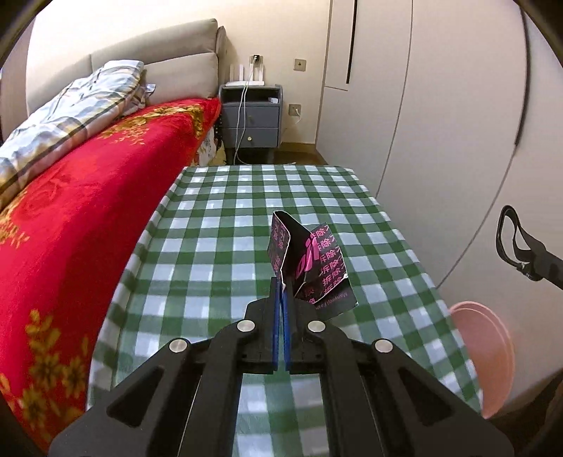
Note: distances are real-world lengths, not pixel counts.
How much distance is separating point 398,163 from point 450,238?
324 mm

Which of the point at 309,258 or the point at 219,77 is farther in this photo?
the point at 219,77

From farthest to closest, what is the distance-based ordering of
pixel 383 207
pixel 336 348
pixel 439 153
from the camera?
pixel 383 207 > pixel 439 153 > pixel 336 348

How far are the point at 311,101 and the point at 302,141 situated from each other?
1.052ft

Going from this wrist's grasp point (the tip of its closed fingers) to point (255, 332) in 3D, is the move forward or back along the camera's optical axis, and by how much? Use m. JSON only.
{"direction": "back", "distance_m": 0.054}

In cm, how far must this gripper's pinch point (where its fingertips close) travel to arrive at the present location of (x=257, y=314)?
4.3

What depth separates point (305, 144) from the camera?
1.539 meters

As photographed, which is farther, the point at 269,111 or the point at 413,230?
the point at 269,111

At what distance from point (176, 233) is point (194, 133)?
48.6cm

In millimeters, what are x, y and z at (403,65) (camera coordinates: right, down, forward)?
(406, -551, 487)

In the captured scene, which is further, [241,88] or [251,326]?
[241,88]

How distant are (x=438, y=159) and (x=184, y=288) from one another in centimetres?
64.8

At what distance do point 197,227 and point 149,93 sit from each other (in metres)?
1.044

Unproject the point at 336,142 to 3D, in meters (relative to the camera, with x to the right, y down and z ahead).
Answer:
(0.311, -0.499, 1.143)

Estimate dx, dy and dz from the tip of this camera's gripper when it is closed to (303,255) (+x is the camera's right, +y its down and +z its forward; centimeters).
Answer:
(1.4, -1.8, 0.4)

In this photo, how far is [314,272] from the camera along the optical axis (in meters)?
0.126

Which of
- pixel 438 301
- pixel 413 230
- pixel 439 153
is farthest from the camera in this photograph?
pixel 413 230

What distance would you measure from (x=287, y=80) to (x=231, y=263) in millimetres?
1411

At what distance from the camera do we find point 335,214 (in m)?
0.419

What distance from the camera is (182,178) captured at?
0.489 metres

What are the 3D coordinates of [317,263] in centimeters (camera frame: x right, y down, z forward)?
(2.1, 2.1, 12.9)

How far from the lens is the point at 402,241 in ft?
1.203

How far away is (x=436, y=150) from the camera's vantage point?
1.502 ft

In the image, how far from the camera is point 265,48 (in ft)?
3.458

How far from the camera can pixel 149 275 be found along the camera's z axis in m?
0.270

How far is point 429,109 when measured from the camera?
1.454 ft

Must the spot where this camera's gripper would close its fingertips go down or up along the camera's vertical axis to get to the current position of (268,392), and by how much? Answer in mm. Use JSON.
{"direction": "down", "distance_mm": 131}
